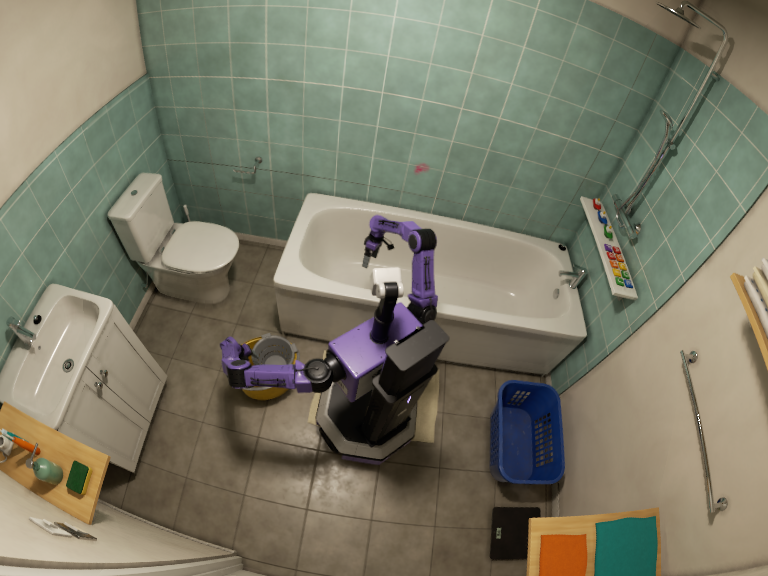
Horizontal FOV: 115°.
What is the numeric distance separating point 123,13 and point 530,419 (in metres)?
3.22

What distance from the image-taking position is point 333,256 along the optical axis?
245.2cm

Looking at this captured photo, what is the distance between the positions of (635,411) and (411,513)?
1204 mm

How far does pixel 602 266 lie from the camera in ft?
6.18

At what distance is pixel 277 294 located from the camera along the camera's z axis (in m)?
1.92

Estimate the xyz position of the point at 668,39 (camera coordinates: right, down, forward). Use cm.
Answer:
(135.1, -118.0, 118.7)

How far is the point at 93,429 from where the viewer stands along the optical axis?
1.21m

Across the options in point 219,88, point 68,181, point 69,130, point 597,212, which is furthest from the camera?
point 597,212

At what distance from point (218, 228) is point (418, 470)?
5.855 ft

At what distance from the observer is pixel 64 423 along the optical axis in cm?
101.0

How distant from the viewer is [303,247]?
203.8cm

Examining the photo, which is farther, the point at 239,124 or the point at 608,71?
the point at 239,124

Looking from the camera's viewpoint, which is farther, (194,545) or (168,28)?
(168,28)

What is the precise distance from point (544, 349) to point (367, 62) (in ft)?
5.87

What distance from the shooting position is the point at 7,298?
40.41 inches

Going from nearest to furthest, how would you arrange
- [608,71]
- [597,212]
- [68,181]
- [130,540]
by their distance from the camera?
[130,540]
[68,181]
[608,71]
[597,212]

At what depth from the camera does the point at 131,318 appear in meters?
2.07

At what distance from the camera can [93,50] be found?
3.842ft

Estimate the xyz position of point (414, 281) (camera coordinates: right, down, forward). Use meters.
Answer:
(0.119, -0.025, 1.492)

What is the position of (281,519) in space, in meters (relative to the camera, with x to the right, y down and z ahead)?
(-0.512, 1.157, 1.627)

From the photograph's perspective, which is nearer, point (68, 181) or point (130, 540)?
point (130, 540)

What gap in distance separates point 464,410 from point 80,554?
2003 mm

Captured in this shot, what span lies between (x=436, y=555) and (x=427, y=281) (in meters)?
1.40
